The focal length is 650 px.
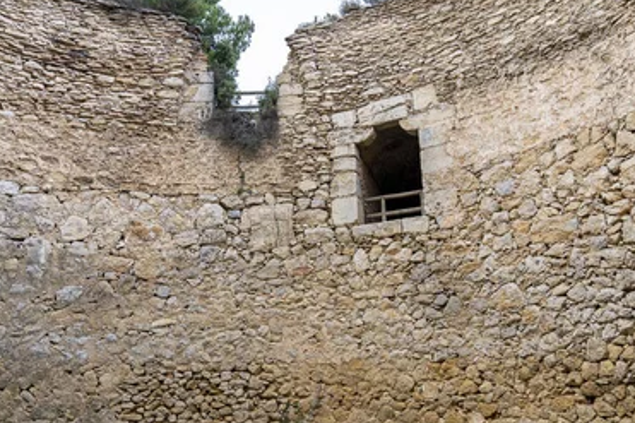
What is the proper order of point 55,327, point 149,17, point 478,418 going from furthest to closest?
point 149,17 → point 55,327 → point 478,418

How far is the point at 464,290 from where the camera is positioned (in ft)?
18.8

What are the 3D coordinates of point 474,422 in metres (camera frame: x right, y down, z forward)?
(1.29, 1.72, 5.27)

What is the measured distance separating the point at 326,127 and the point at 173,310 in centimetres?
248

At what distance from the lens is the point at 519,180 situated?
5711mm

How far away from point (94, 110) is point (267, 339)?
3.13 metres

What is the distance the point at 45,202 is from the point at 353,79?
343 centimetres

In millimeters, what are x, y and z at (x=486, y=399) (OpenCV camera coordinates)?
(1388, 1541, 5269)

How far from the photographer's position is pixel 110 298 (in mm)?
6436

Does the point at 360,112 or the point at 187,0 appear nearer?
the point at 360,112

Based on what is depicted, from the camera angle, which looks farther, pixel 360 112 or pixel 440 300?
pixel 360 112

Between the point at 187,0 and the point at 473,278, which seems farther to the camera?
the point at 187,0

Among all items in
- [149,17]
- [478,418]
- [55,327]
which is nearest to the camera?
[478,418]

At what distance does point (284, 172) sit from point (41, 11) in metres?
3.21

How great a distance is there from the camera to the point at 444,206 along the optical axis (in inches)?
241

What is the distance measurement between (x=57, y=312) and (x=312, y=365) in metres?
2.50

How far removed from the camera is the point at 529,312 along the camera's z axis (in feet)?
17.4

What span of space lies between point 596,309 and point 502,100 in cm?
214

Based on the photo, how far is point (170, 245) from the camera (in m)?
6.72

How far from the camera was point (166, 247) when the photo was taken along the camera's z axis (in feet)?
22.0

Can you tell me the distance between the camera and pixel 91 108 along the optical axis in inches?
279

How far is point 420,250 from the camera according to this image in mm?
6078

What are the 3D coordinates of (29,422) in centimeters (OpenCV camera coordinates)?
(-257, 188, 585)
